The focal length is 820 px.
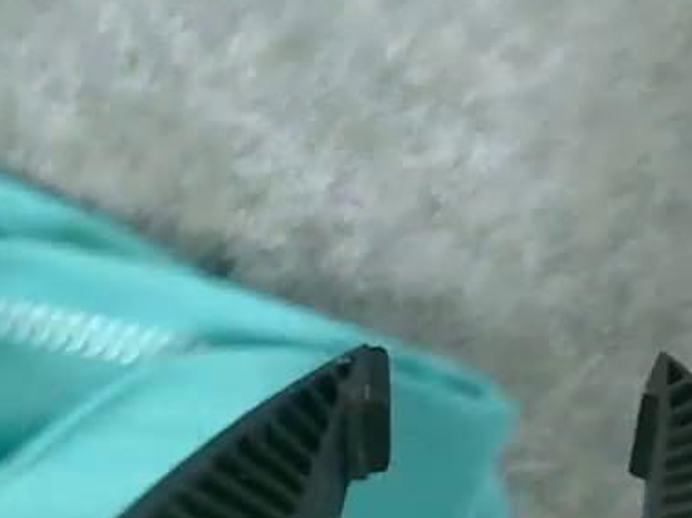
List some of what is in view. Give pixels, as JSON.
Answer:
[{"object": "teal shirt", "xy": [119, 493]}]

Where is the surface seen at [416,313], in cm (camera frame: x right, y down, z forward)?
(1.3, 1.0, 15.5)

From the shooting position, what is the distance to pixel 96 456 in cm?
13.6

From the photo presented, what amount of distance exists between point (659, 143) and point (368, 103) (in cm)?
6.2

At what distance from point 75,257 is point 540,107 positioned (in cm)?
8.8

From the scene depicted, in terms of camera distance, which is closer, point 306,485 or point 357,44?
point 306,485

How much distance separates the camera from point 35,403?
0.444 ft

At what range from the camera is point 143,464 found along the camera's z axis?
13.7cm

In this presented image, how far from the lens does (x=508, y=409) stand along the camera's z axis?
0.501 ft

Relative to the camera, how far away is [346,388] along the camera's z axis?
11.8cm

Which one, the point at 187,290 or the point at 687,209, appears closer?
the point at 187,290

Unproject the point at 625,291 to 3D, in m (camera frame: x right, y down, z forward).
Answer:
(0.057, 0.007, 0.163)

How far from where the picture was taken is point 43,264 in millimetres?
130

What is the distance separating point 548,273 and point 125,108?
0.272ft

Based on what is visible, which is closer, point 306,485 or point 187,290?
point 306,485

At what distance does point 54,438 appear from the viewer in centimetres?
13.5

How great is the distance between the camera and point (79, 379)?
0.448ft

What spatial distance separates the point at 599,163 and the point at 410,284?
1.80 inches
